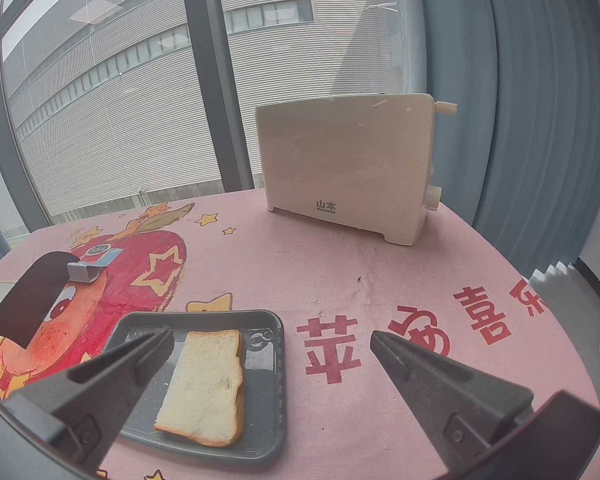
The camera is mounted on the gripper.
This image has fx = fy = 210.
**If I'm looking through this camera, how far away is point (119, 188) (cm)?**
About 76.9 cm.

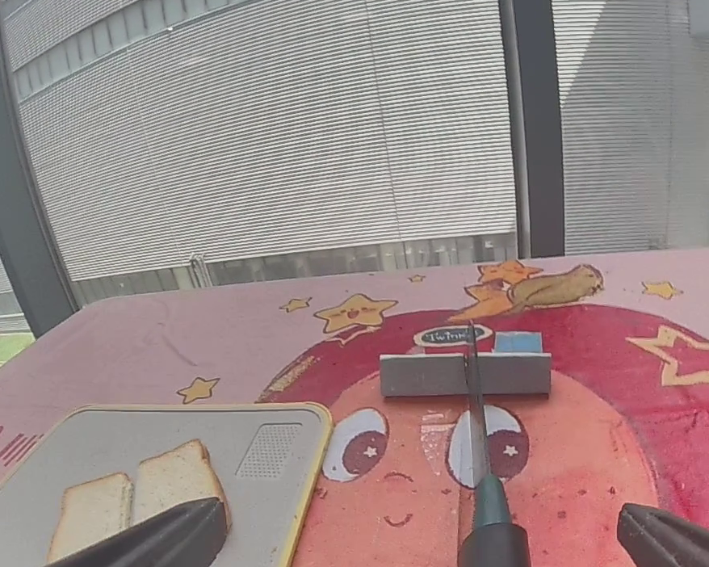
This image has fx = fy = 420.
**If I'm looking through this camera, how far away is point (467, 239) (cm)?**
About 89.1 cm.

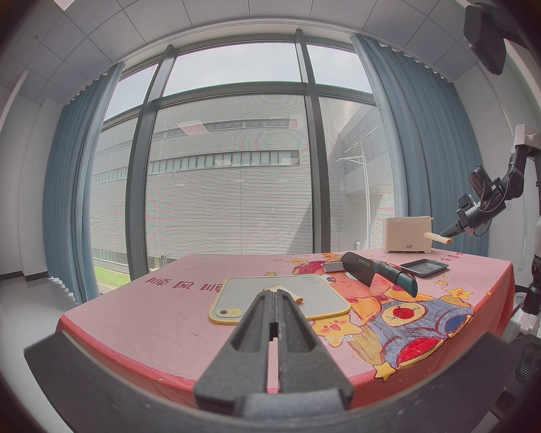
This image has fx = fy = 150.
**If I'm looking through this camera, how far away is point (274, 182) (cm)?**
About 109.1 cm.

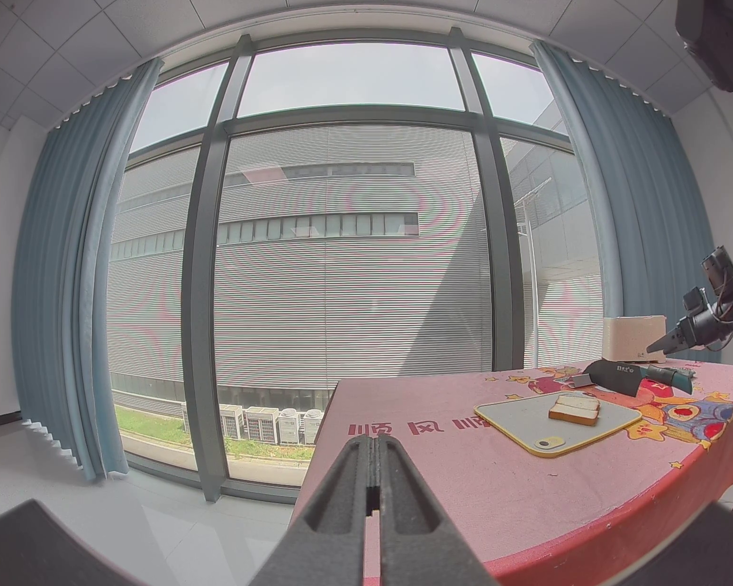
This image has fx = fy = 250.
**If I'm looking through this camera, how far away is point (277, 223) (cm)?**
About 113.1 cm.

